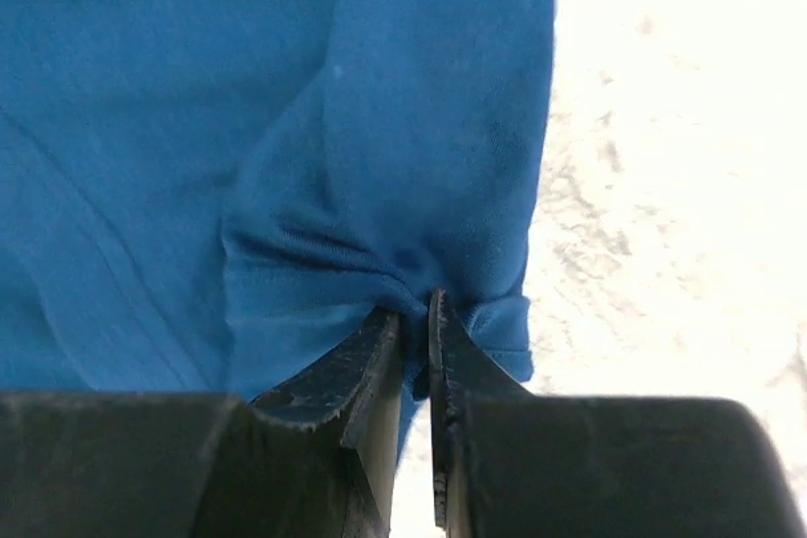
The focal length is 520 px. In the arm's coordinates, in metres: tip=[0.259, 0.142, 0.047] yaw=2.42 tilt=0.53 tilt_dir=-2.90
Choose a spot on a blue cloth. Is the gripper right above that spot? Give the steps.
Blue cloth: at (272, 125)
Going straight down, the gripper lands at: (400, 273)
Error right in the picture ≈ -0.032 m
Error up in the picture ≈ 0.047 m
Picture right, in the arm's axes = (cos(yaw), sin(yaw)) = (cos(2.42), sin(2.42)) = (-0.751, 0.661)
Picture up, in the arm's axes = (-sin(yaw), cos(yaw)) = (-0.661, -0.751)
Move = error right × picture right + error up × picture up = -0.032 × (-0.751, 0.661) + 0.047 × (-0.661, -0.751) = (-0.007, -0.056) m
New position = tip + move = (0.259, 0.142) + (-0.007, -0.056) = (0.252, 0.086) m
Distance to move = √((-0.007)² + (-0.056)²) = 0.056 m
Lined up (within 0.02 m)? 0.056 ≥ 0.02, so no
